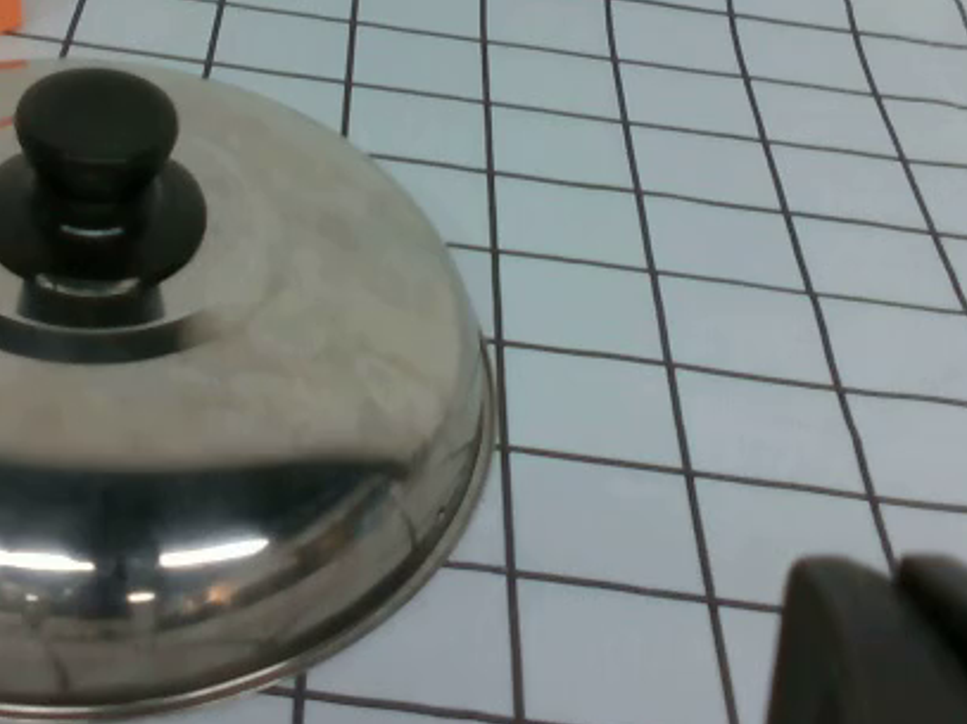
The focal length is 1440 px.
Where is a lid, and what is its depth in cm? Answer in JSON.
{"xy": [60, 397], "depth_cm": 31.5}
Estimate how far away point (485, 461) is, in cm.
37.6
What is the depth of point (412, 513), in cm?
34.1
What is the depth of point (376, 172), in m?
0.416
